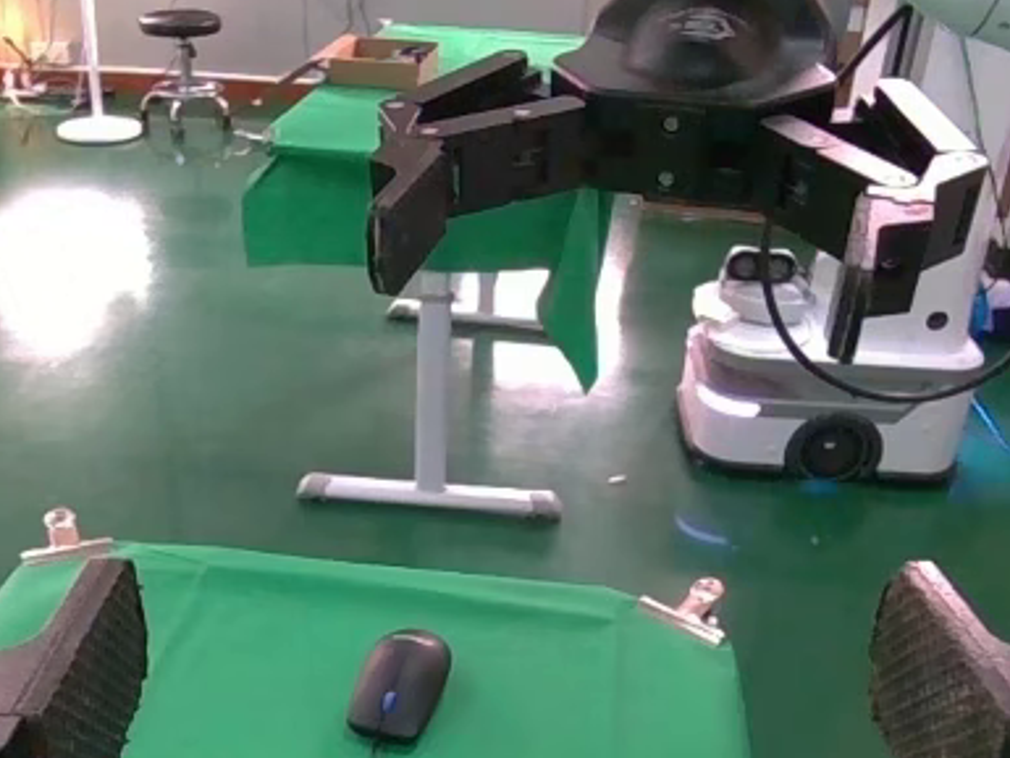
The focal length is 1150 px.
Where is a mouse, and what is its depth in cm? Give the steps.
Location: (400, 685)
Edge pixels: (360, 672), (439, 700)
Span in pixels = √((439 − 360)² + (700 − 672)²) = 84 px
Actual span ≈ 5.9 cm
Distance from the camera = focal length × actual span ÷ span in pixels = 1150 × 5.9 ÷ 84 = 80.8 cm
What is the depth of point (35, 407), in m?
2.772
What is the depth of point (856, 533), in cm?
234.2
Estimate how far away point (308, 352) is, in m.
3.063
